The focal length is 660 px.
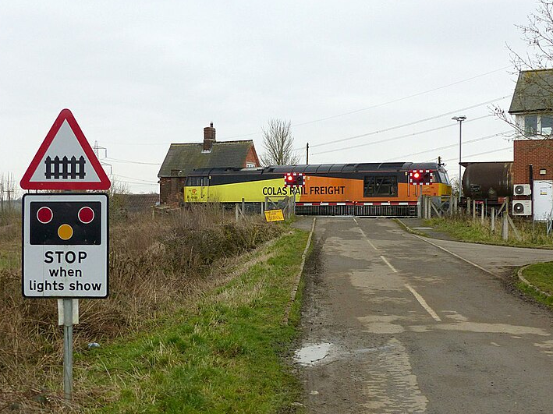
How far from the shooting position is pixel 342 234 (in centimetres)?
3066

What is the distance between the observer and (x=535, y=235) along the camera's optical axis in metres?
28.0

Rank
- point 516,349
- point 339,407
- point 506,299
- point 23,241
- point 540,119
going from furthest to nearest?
point 540,119
point 506,299
point 516,349
point 339,407
point 23,241

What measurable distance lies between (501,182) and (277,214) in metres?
13.6

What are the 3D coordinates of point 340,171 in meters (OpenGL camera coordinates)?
(4.55, 2.49, -47.10)

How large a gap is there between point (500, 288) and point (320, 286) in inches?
164

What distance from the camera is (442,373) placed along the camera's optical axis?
7942mm

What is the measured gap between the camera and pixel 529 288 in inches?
581

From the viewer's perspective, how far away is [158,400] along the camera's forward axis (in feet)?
20.6

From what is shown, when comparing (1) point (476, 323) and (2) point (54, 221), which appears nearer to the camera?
(2) point (54, 221)

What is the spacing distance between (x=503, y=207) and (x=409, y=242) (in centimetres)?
1047

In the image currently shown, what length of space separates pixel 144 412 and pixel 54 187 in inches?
84.7

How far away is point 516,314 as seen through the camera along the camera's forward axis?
12117 millimetres

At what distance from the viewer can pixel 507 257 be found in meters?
21.8

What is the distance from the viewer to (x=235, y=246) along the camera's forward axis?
26600 mm

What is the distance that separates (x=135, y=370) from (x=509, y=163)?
33.7 m

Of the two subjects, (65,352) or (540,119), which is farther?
(540,119)

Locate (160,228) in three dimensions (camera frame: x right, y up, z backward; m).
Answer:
(-4.43, -0.80, -25.36)

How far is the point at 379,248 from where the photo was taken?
80.8ft

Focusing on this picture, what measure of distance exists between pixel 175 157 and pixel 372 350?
60372mm

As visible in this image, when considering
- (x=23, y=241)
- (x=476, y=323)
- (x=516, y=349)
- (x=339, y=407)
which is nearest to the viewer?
(x=23, y=241)

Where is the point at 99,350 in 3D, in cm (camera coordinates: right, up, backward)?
(-266, -216, -1002)
